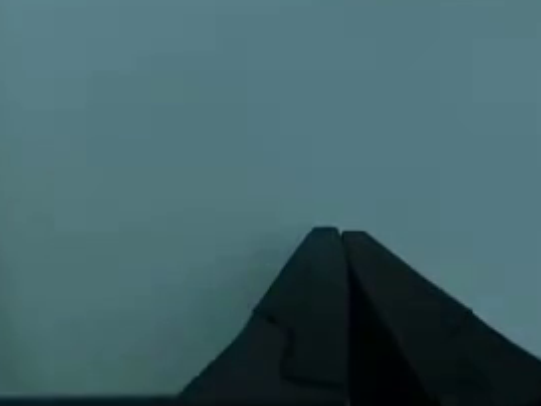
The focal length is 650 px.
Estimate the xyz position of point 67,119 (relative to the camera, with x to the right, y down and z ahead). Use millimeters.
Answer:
(-53, -22, 171)

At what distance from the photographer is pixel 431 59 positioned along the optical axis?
0.752ft

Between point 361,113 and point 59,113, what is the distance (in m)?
0.093

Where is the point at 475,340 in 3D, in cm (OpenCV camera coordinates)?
(2.2, 1.4, 6.9)

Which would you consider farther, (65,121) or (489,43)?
(489,43)

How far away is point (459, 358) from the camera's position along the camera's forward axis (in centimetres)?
6.6

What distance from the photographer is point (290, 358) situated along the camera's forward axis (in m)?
0.066

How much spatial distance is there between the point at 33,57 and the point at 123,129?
0.031 meters

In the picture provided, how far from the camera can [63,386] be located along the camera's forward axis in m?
0.153

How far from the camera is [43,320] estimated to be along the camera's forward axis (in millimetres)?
156

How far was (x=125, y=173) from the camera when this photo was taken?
6.82 inches

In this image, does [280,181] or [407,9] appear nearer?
[280,181]

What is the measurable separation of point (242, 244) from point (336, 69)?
6.9cm

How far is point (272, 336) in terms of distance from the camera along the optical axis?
71mm

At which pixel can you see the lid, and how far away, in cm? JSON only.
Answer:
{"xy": [242, 45], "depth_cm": 19.8}

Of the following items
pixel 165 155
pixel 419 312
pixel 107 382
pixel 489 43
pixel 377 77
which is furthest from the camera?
pixel 489 43

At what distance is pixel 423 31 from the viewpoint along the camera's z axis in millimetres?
232

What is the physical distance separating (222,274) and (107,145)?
4.6cm
